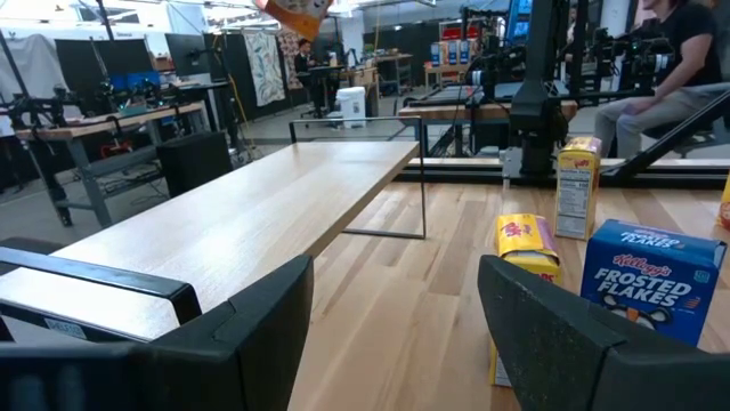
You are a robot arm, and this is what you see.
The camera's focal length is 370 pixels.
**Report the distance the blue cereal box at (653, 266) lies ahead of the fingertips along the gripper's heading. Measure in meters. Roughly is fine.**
approx. 0.12 m

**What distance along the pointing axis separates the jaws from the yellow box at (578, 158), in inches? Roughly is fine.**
approx. 14 in

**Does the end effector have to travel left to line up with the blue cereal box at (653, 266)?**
no

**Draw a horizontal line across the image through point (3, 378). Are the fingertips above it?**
yes

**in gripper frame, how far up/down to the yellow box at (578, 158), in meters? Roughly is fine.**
down: 0.04 m

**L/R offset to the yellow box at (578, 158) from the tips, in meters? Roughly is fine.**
right: 0.26 m

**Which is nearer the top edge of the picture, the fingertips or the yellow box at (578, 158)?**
the yellow box at (578, 158)

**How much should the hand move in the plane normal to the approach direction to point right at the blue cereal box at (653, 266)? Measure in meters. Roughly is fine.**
right: 0.18 m; down: 0.07 m

